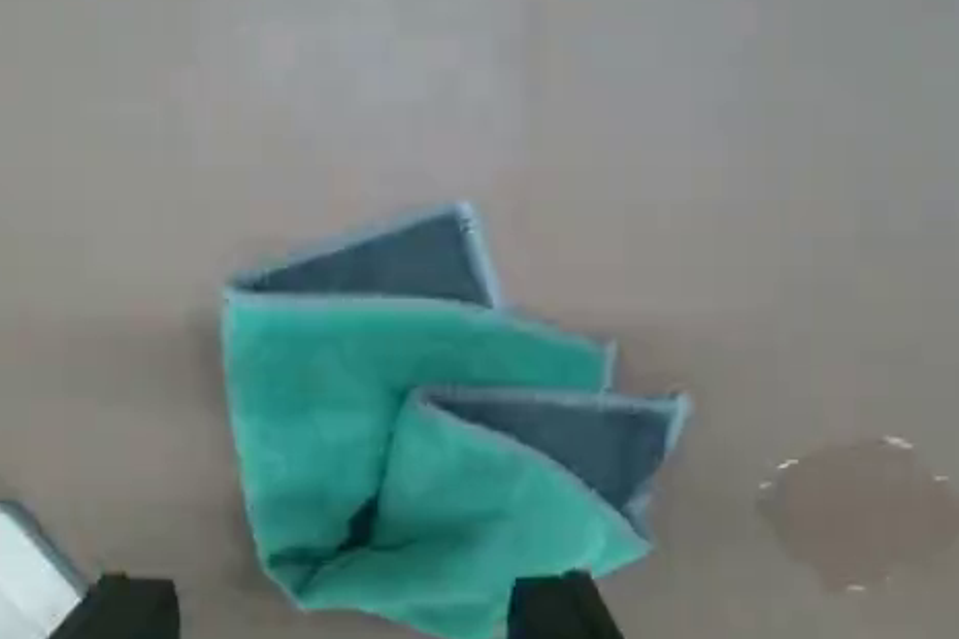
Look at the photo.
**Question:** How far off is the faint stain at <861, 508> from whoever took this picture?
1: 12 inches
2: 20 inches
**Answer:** 1

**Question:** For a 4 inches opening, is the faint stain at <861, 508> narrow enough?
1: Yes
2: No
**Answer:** 1

